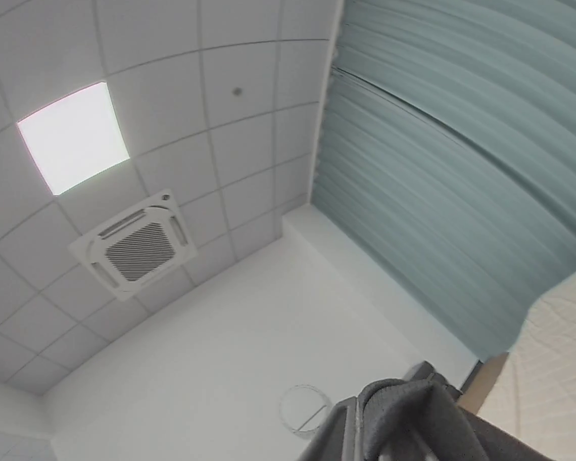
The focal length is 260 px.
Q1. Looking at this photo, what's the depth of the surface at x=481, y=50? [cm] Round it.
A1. 115

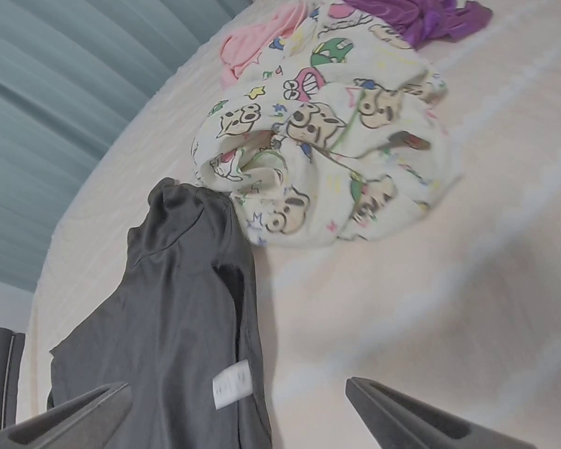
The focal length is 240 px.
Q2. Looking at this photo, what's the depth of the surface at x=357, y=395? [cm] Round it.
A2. 8

